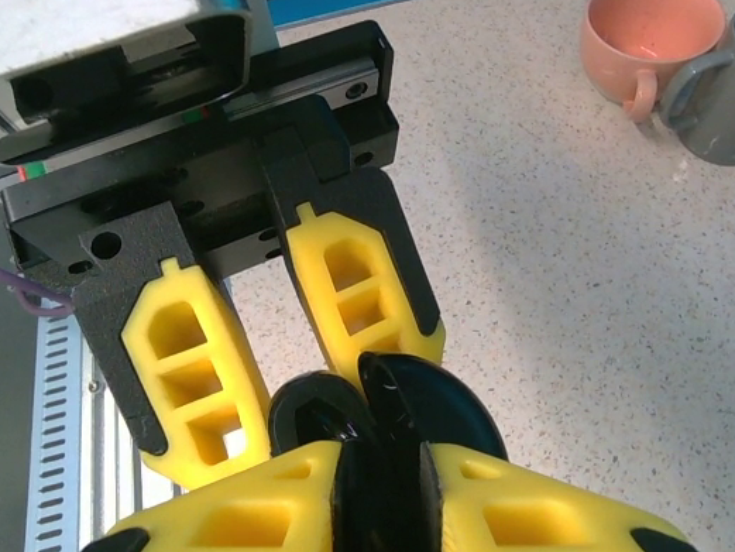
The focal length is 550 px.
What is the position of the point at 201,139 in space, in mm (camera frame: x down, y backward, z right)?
(-30, -119, -36)

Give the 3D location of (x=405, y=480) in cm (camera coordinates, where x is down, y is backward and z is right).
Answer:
(3.7, -10.2, 0.7)

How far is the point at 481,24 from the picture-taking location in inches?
23.54

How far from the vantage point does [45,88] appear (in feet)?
0.242

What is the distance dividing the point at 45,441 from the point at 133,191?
0.405 meters

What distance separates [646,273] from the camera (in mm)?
447

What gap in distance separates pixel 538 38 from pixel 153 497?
565 mm

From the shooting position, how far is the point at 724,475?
375 millimetres

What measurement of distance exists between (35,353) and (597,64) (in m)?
0.555

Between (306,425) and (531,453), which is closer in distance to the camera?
(306,425)

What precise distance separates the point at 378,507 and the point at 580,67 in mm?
570

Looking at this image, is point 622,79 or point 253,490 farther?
point 622,79

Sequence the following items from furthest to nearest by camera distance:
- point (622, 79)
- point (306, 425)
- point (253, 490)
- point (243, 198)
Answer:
point (622, 79) → point (243, 198) → point (306, 425) → point (253, 490)

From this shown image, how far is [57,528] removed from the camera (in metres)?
0.407

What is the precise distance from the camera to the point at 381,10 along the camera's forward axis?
2.055ft

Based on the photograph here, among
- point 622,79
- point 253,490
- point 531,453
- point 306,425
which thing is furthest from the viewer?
point 622,79

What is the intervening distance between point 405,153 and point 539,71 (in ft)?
0.561

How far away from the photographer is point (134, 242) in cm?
11.3

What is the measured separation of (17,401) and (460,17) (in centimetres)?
57.4

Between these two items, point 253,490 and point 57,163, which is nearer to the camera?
point 253,490

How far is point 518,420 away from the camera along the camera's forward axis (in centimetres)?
40.7

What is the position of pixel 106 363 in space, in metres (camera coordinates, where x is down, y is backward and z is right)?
(0.017, -0.110, -0.052)

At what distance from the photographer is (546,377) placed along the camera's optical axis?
418mm
